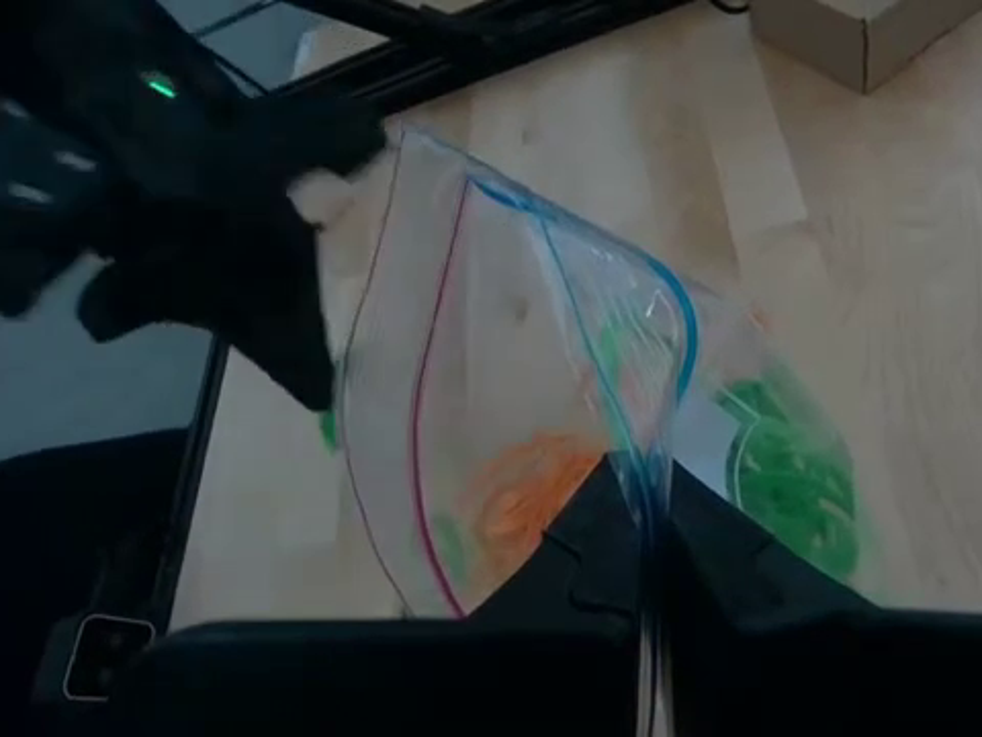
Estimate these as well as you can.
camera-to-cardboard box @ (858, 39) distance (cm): 36.9
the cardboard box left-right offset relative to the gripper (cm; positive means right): +15.1
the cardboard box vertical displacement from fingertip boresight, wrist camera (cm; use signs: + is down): -10.1
